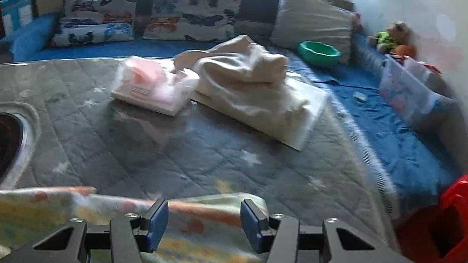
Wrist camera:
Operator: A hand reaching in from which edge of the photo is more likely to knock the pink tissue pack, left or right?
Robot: left
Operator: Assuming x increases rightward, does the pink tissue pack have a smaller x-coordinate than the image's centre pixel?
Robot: yes
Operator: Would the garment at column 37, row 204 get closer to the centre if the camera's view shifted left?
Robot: yes
